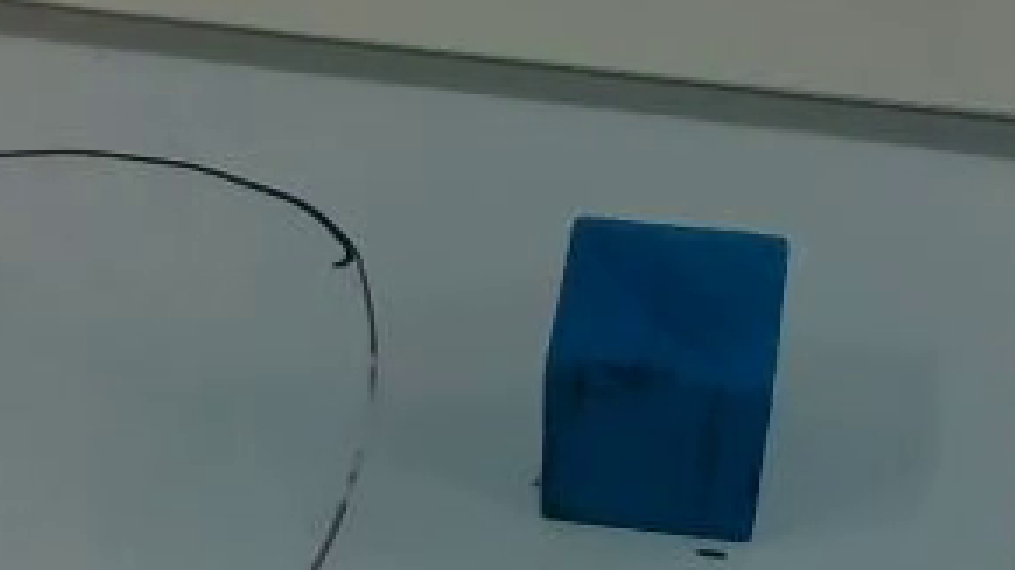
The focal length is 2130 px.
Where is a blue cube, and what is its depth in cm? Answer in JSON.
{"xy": [670, 312], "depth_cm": 45.8}
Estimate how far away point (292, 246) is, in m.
0.550
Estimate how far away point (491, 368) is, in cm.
52.0
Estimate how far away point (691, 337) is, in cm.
45.3
